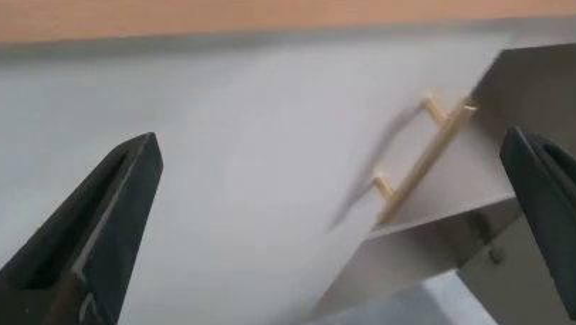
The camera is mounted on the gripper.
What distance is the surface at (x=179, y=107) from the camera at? 21 centimeters
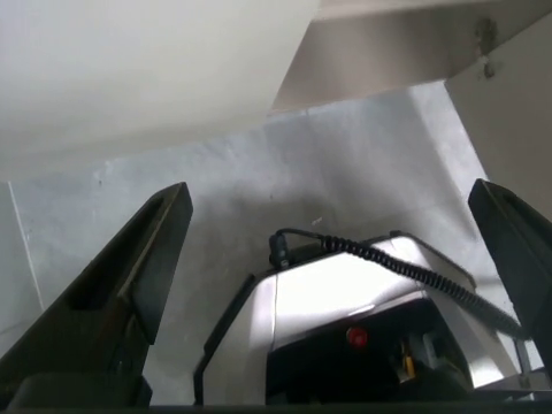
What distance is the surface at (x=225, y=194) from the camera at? 72 centimeters
